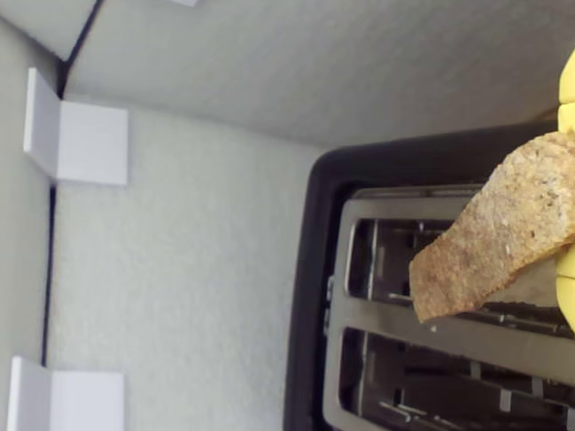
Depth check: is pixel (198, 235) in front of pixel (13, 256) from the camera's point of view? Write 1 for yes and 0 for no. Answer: 0
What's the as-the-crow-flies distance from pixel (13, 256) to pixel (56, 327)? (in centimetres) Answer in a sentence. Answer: The straight-line distance between pixel (13, 256) and pixel (56, 327) is 7.0 cm.
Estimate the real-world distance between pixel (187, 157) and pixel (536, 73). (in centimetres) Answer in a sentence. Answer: Measured in 3D, the distance from pixel (187, 157) to pixel (536, 73) is 31.4 cm.
